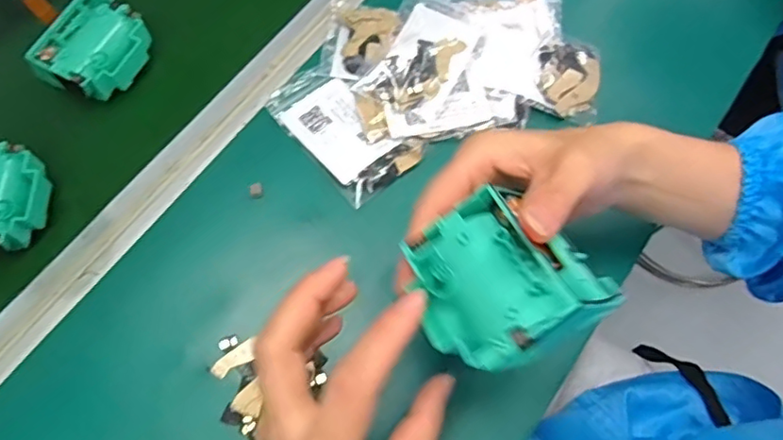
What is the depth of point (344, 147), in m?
0.443
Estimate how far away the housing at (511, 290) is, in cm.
27.7
